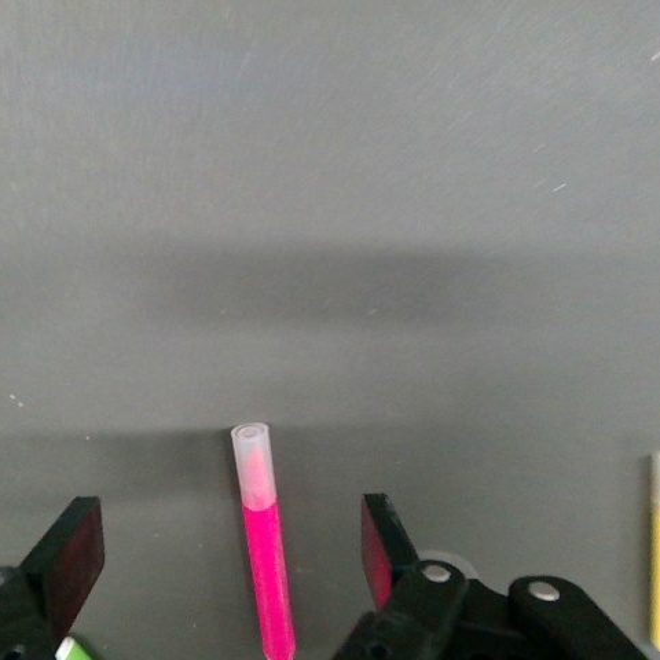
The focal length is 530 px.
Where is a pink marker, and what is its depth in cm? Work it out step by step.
Position in the image: (266, 550)
Endpoints: (247, 544), (282, 540)
Span in pixels = sqrt((282 - 247)^2 + (544 - 540)^2) = 35 px
Physical span ≈ 1.6 cm
Depth = focal length * physical span / span in pixels = 530 * 1.6 / 35 = 24.2 cm
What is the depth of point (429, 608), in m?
0.098
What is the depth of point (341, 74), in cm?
18.9
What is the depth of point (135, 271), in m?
0.203
